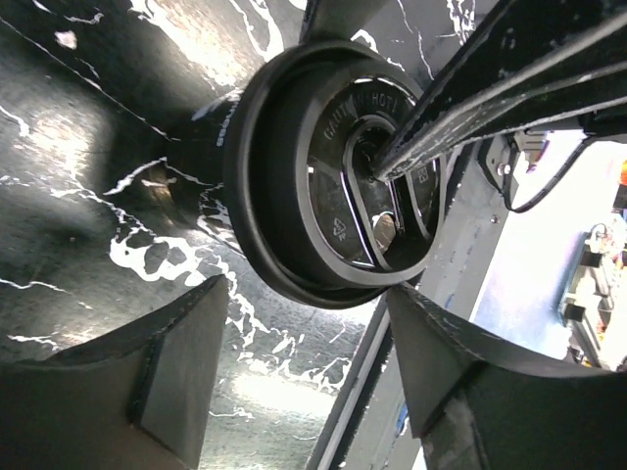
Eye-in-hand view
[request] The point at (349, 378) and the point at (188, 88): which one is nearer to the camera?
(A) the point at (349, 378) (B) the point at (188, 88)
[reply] B
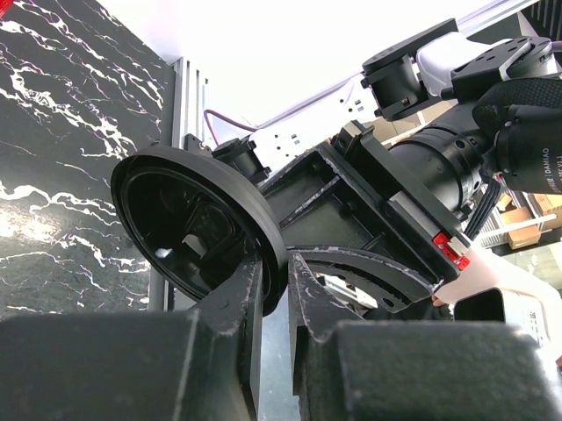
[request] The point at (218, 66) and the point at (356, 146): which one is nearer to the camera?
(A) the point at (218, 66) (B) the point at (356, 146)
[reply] B
